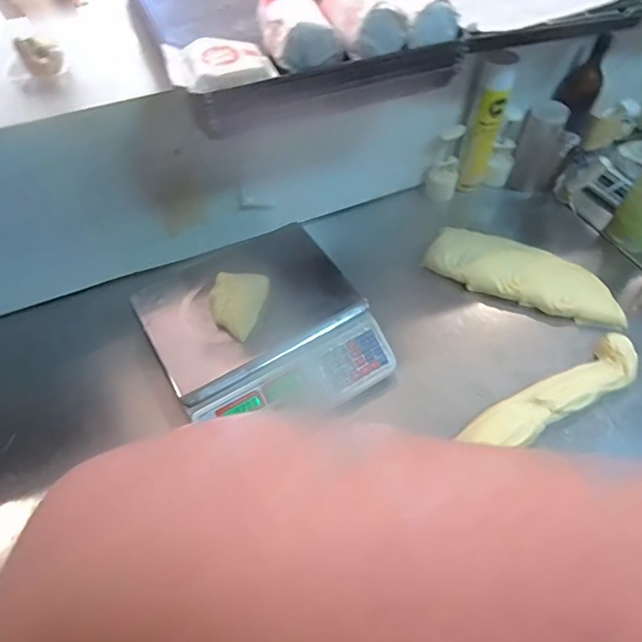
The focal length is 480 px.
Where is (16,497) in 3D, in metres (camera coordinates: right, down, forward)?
(-0.481, 0.280, 0.763)

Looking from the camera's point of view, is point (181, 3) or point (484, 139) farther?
point (484, 139)

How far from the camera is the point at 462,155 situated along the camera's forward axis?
105.3 centimetres

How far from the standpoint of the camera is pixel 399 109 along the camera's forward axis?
3.304ft

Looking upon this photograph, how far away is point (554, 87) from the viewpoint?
41.94 inches

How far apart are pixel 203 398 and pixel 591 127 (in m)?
1.081

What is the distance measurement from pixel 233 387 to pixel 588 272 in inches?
27.70

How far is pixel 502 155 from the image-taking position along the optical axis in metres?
1.110

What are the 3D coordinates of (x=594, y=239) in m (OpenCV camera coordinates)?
(0.610, -0.182, 1.075)

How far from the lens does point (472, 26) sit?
76.2 cm

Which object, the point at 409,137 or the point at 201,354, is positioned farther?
the point at 409,137

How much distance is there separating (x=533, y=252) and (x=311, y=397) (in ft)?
1.819

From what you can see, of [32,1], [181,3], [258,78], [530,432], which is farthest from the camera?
[32,1]

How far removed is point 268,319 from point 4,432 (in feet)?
2.122

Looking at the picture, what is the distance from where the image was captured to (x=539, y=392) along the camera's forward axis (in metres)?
0.780

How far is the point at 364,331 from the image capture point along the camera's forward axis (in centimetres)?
82.2

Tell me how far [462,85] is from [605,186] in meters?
0.441

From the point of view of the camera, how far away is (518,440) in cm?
75.3

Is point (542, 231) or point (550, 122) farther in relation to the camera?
point (542, 231)

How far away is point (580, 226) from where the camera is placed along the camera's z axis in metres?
1.091

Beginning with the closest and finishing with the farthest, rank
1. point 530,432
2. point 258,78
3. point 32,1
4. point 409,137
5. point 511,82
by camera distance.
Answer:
point 258,78 < point 530,432 < point 511,82 < point 409,137 < point 32,1

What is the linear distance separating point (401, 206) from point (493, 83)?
290 mm

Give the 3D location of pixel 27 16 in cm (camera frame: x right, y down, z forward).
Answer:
(-112.8, -117.1, 185.5)
